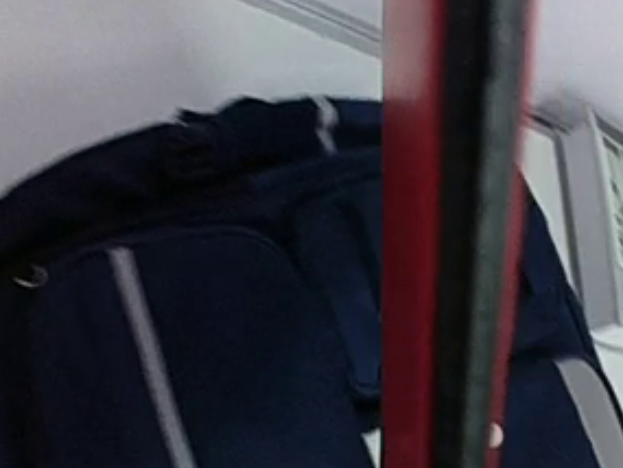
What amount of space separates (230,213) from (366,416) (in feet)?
0.420

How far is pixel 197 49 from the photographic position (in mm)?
493

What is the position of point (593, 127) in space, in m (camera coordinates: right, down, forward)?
(0.260, -0.101, 0.653)

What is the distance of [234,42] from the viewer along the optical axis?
51.2cm

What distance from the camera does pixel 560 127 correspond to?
70.1cm

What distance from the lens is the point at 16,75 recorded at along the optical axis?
412 millimetres

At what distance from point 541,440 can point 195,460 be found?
0.212 metres

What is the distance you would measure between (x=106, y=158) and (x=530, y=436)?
284 mm

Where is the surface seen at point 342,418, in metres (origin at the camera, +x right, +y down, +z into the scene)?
(0.014, 0.093, 0.368)

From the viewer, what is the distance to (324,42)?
56.1 centimetres

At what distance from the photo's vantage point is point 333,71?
0.554 metres

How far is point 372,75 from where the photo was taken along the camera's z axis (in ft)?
1.893

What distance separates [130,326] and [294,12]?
333 millimetres

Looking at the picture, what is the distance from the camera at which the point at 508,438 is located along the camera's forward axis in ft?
1.342

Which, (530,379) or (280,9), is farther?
(280,9)

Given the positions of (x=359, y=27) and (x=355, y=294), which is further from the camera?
(x=359, y=27)

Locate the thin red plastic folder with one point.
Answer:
(451, 254)

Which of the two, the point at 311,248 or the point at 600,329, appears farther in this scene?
the point at 600,329
